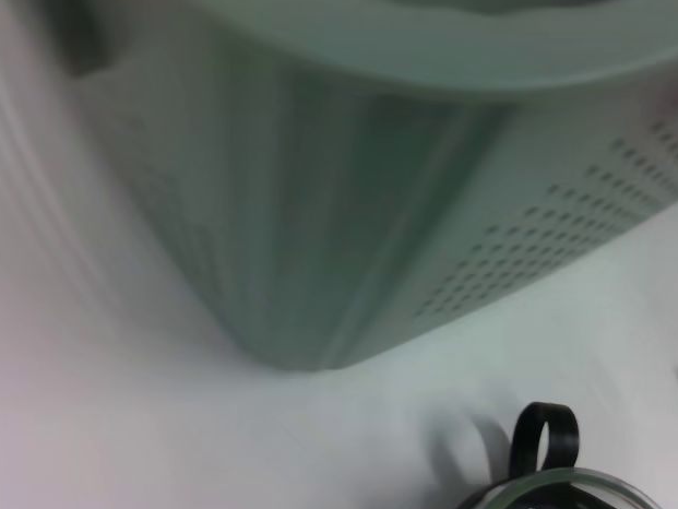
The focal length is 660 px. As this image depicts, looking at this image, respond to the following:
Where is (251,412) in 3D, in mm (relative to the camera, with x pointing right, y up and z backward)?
(-31, -55, -233)

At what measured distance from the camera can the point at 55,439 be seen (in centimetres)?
22.2

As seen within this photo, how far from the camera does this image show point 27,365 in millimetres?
230

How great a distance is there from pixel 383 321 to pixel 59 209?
0.142m

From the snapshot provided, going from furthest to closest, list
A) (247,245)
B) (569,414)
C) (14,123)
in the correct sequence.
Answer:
(14,123) > (569,414) > (247,245)

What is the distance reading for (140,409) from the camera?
0.229 metres

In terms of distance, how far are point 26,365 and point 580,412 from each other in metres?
0.199

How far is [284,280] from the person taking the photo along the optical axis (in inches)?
5.68

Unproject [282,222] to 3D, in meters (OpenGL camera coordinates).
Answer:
(-0.010, 0.006, -0.118)

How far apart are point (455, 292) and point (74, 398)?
0.134m

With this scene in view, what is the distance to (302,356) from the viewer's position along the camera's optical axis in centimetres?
21.3

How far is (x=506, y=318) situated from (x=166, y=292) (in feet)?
0.426

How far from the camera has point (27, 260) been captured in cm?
24.4

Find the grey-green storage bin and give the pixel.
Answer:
(429, 213)

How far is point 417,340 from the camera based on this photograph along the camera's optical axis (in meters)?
0.251

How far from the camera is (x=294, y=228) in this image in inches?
4.68

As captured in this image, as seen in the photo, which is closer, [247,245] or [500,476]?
[247,245]
